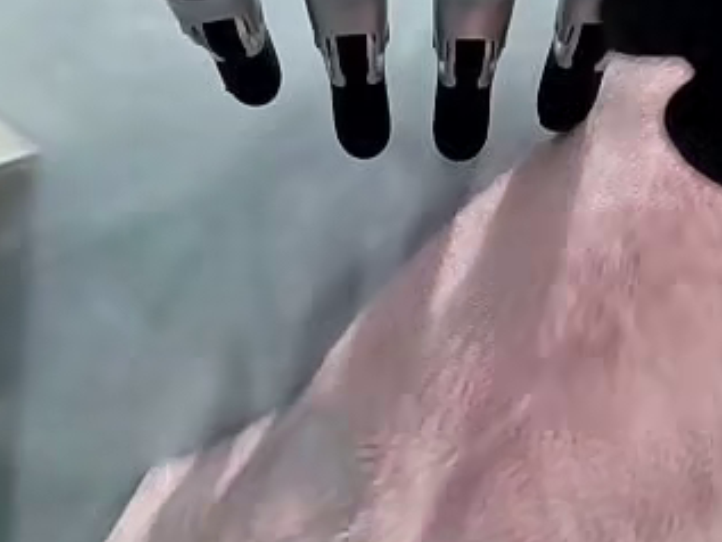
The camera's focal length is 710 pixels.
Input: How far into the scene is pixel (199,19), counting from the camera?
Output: 14.3 centimeters
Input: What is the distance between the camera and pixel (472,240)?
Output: 21.8 centimeters
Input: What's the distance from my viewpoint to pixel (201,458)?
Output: 26.4 centimeters
